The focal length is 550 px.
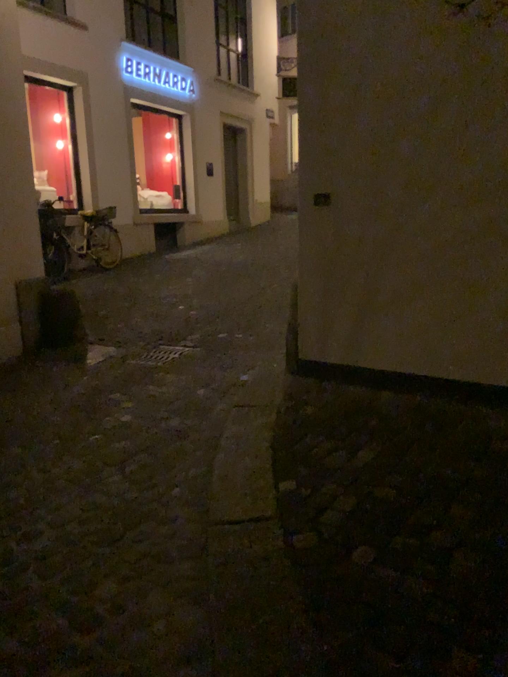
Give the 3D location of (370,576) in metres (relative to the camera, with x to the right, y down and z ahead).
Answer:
(0.38, 0.78, 1.77)

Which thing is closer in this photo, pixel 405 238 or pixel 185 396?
pixel 405 238

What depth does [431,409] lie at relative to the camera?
120 inches

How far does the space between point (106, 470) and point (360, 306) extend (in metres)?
1.79

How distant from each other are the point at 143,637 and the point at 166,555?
15.4 inches

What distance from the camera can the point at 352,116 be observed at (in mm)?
3279

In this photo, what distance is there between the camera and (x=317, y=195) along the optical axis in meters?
3.47

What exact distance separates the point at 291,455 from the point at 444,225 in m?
1.54

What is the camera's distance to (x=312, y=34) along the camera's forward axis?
128 inches

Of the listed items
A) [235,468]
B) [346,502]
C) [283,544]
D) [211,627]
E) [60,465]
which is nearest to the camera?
[211,627]

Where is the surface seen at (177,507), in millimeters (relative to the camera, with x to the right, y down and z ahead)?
(-323, 756, 2373)

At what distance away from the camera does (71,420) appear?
11.1 ft

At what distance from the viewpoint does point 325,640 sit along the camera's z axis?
1.56 metres

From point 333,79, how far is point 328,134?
31 centimetres

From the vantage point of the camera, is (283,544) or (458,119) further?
(458,119)

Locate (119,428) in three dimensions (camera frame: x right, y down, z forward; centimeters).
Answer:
(-78, 56, 322)

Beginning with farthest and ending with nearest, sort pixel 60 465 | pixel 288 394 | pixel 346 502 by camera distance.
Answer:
pixel 288 394 > pixel 60 465 > pixel 346 502

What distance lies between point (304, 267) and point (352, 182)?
0.61 meters

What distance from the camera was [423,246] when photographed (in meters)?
3.18

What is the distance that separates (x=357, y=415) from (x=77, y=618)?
177cm

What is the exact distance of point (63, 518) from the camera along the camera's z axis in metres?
2.34

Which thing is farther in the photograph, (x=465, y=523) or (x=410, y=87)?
(x=410, y=87)

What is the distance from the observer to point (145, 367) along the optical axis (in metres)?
4.33
